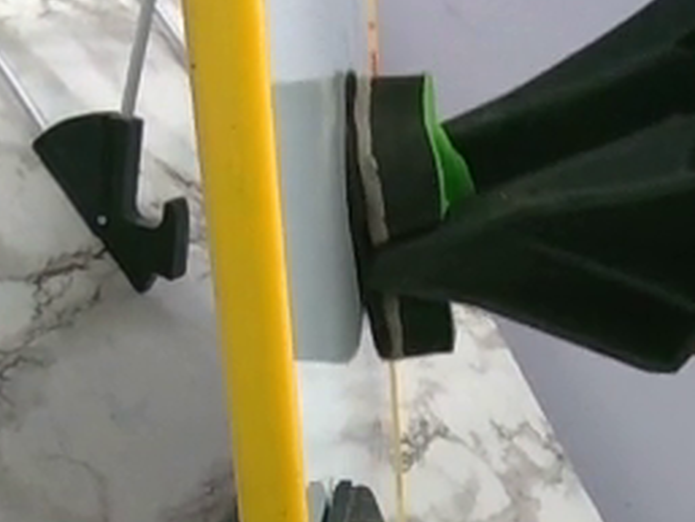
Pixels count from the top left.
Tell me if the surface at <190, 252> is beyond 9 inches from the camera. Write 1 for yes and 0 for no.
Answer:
1
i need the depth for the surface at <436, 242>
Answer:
Approximately 9.2 inches.
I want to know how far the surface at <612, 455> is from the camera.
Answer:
Approximately 28.3 inches.
